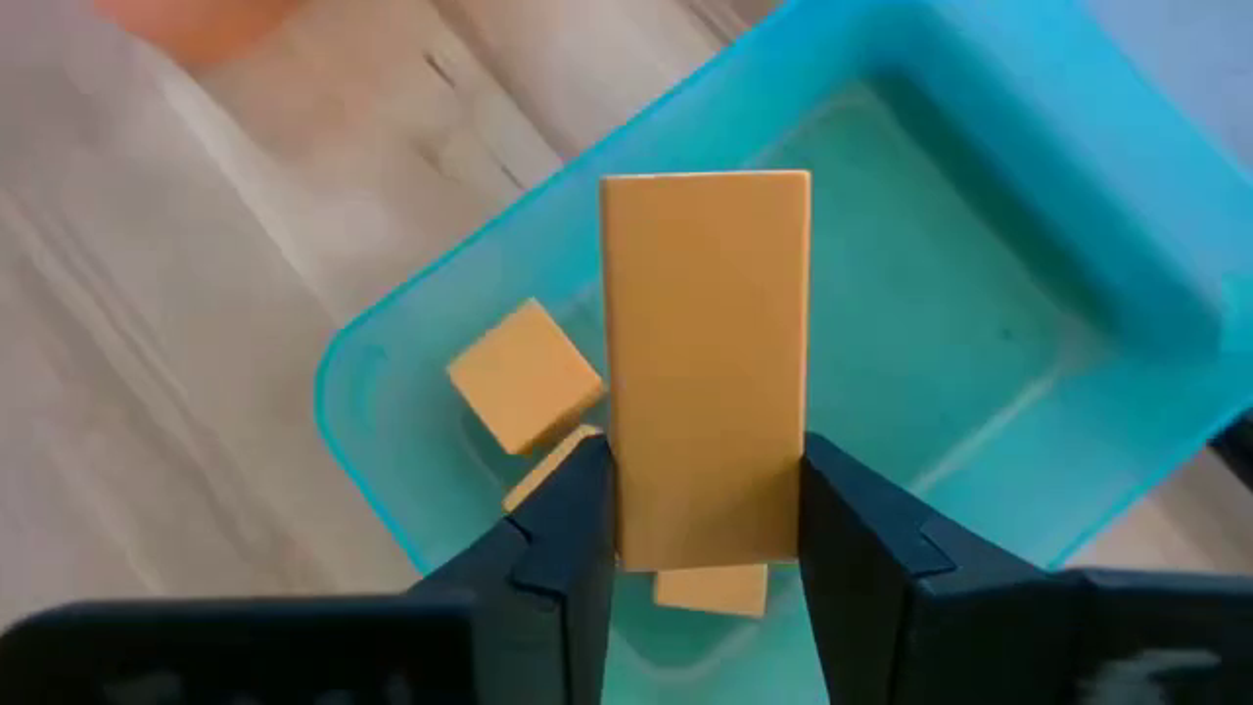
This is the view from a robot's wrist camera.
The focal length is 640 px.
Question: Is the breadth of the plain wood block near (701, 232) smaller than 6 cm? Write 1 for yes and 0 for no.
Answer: 1

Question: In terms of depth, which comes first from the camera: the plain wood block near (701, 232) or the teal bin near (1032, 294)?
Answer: plain wood block

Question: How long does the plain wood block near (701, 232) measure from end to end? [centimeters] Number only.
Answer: 6

